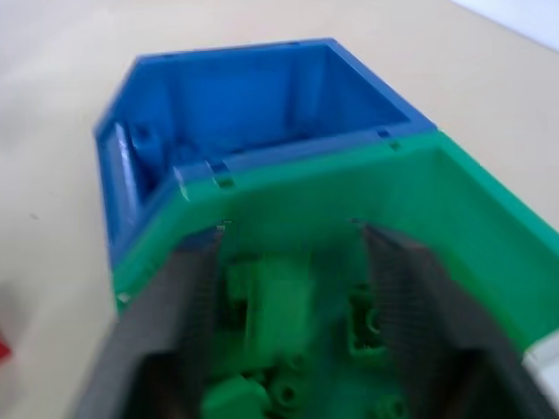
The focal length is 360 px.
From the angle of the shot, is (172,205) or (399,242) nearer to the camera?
(399,242)

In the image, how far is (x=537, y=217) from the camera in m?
0.152

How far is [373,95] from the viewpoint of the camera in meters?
0.221

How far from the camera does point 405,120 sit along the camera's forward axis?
0.640 feet

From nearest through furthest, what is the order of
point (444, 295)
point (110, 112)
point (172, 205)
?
point (444, 295)
point (172, 205)
point (110, 112)

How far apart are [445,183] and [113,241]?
0.167 meters

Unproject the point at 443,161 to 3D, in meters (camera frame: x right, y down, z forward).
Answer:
(0.082, -0.024, 0.178)

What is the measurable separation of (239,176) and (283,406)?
0.314 feet

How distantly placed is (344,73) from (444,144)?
0.095m

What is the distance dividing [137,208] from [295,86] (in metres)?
0.151

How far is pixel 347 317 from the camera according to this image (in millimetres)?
175

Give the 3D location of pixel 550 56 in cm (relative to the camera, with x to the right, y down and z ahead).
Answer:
(33.6, -18.9, 43.8)

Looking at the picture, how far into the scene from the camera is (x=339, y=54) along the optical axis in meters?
0.242

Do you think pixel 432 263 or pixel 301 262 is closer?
pixel 432 263

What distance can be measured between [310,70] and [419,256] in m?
0.213

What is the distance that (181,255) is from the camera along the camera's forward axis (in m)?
0.076

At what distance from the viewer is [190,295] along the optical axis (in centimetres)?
6.6

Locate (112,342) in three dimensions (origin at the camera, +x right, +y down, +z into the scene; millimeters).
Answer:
(-29, 23, 61)

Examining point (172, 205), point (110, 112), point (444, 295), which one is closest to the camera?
point (444, 295)

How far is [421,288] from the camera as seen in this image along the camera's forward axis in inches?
2.63

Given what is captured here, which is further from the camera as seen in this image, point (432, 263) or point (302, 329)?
point (302, 329)

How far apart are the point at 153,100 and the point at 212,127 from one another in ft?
0.152

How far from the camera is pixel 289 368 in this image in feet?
0.498
